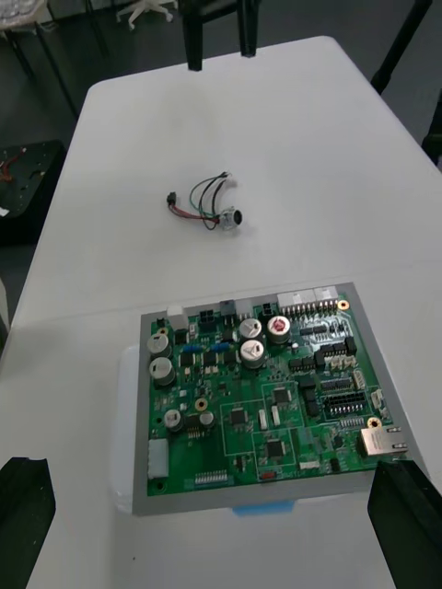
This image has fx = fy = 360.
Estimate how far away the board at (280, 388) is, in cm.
26.8
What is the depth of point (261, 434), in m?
0.252
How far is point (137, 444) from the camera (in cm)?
25.9
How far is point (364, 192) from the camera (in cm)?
60.3
